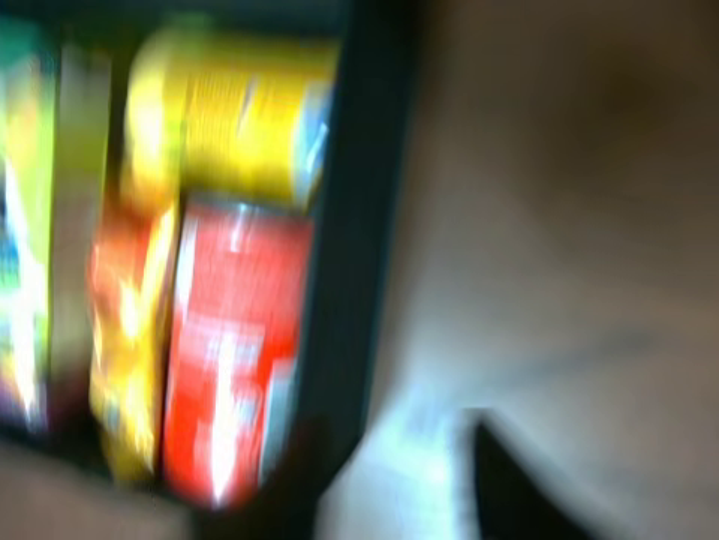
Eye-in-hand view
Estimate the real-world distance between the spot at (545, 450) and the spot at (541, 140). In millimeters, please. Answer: 134 millimeters
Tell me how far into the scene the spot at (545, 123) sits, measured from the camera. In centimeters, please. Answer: 19.9 centimeters
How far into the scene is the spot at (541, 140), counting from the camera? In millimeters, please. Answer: 200 millimeters
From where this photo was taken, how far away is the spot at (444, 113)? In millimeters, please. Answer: 212 millimeters
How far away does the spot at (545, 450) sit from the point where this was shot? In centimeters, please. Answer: 20.7 centimeters
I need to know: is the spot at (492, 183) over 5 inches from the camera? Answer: yes
